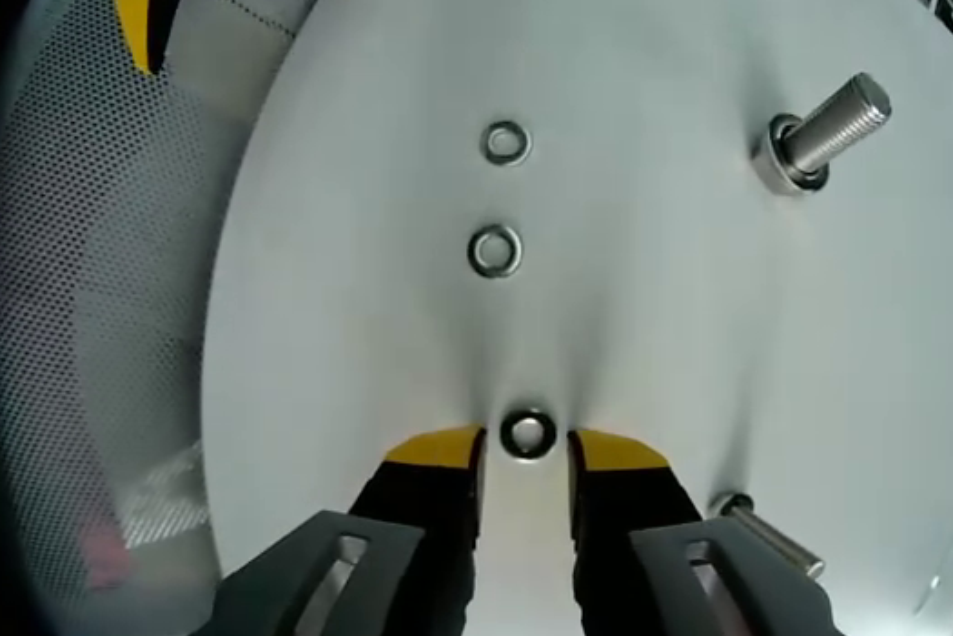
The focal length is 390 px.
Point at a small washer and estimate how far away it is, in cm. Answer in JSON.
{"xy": [505, 146], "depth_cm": 14.0}
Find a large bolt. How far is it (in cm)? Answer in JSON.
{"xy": [795, 151], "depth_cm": 11.5}
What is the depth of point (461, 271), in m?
0.133
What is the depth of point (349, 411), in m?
0.125
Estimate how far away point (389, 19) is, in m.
0.158
